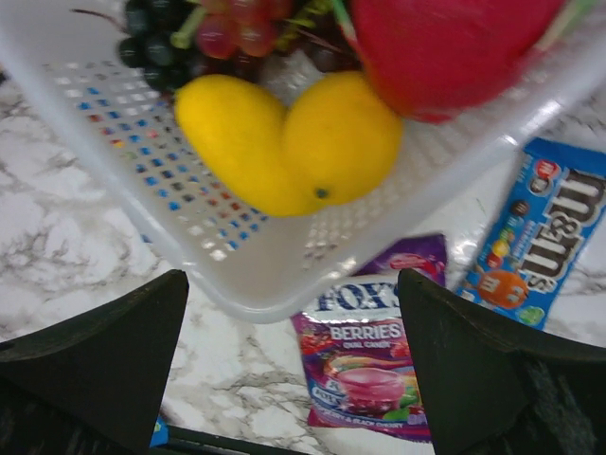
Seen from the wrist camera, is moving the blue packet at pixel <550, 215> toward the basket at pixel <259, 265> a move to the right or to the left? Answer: left
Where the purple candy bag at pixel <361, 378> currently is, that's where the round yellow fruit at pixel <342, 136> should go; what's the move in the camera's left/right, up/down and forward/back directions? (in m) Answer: right by 0.026 / down by 0.165 / forward by 0.111
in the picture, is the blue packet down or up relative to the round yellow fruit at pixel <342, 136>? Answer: down
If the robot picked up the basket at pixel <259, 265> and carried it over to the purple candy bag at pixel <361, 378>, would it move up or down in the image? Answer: down
